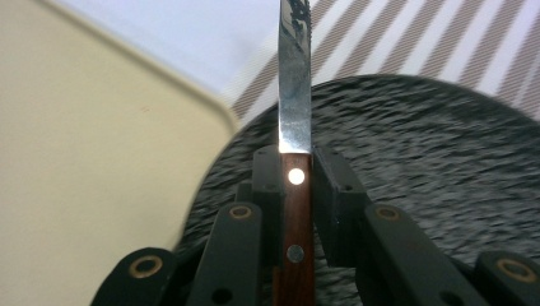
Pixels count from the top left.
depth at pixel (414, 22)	7 inches
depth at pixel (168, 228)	6 inches
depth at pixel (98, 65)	8 inches
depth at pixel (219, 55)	8 inches
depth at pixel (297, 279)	3 inches
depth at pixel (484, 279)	2 inches
